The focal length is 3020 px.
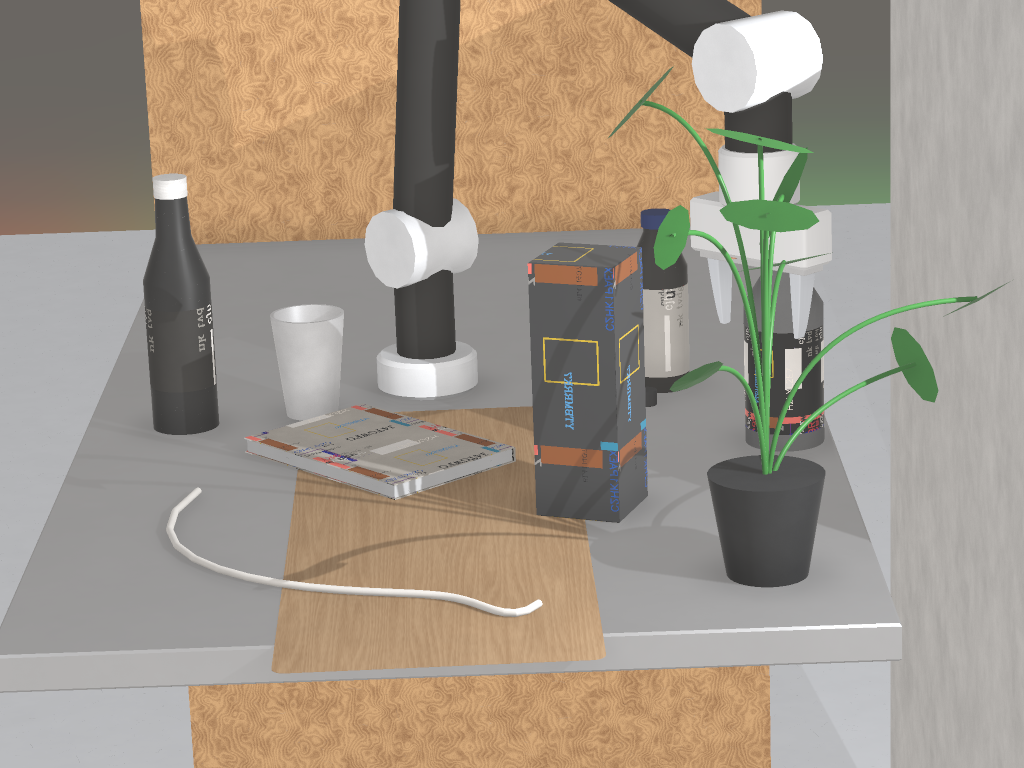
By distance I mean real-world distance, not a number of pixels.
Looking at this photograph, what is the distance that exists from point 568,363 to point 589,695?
123.1 cm

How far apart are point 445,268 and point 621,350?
411mm

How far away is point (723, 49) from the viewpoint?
2.408 meters

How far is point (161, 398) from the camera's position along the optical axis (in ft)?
8.913

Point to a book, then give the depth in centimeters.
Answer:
[380,450], 260.8 centimeters

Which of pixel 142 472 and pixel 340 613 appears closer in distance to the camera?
pixel 340 613

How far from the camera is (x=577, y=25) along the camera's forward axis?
11.031 ft

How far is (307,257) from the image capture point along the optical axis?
131.91 inches

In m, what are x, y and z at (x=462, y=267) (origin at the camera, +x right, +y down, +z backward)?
(-0.046, -0.108, -2.808)

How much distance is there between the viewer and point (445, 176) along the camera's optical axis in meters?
2.758

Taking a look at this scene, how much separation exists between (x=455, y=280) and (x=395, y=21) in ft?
1.079

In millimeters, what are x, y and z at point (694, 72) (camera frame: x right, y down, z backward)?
(148, -252, -2438)

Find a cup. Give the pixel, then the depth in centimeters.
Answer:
[309,357], 272.4 centimeters

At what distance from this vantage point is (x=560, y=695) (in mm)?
3587

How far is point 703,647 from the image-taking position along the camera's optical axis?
220.8 centimetres

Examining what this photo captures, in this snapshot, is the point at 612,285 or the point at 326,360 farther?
the point at 326,360

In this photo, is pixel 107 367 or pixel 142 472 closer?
pixel 142 472

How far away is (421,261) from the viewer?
2759 mm

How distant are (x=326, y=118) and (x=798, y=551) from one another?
4.136 feet
